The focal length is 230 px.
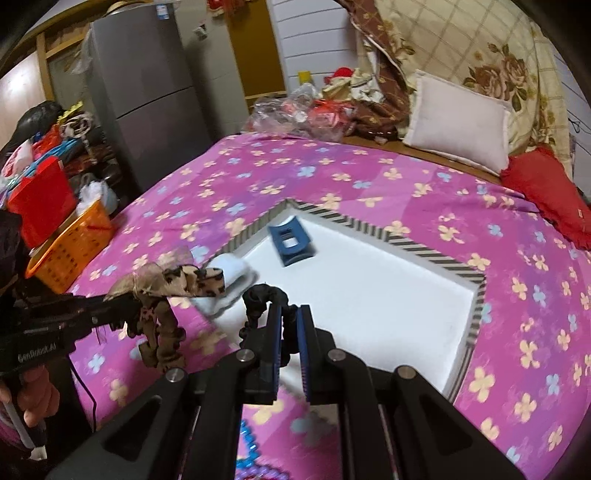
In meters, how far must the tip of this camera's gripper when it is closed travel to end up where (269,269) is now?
0.190

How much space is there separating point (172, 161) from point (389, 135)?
118.4 cm

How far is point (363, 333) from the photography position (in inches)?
8.93

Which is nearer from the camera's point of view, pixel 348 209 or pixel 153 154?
pixel 348 209

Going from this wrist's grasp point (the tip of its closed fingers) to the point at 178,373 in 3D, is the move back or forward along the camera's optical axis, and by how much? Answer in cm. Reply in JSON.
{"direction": "back", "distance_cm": 6.3}

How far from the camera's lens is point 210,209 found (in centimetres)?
47.5

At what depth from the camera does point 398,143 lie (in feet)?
2.245

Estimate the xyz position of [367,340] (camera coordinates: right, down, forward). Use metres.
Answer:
(0.089, 0.094, 0.220)

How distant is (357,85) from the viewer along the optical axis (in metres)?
0.700

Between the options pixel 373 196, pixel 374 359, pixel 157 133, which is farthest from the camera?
pixel 157 133

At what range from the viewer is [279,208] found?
0.368 meters

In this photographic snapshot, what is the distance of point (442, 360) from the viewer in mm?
179

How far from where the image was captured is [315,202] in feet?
1.371

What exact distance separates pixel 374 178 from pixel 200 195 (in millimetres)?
421

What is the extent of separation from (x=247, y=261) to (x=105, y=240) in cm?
44.8

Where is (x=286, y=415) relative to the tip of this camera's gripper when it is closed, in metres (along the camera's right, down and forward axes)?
(0.000, 0.123, 0.051)

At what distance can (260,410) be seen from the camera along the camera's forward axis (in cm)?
18.7

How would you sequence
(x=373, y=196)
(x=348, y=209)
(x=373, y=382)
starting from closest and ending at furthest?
(x=373, y=382) < (x=348, y=209) < (x=373, y=196)

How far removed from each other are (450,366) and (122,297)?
318 mm

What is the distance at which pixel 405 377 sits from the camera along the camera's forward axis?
0.197ft

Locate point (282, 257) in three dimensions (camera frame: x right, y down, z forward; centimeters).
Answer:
(-0.4, 0.6, 31.1)

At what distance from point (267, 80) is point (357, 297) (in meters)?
1.317

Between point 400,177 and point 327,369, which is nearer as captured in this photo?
point 327,369

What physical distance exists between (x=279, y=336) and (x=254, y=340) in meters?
0.011

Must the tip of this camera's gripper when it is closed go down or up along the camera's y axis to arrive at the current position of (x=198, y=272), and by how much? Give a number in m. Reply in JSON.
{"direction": "up", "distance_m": 0.022}

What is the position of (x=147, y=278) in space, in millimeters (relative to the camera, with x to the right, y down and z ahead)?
(-103, 20, 147)

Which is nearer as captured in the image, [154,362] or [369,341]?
[154,362]
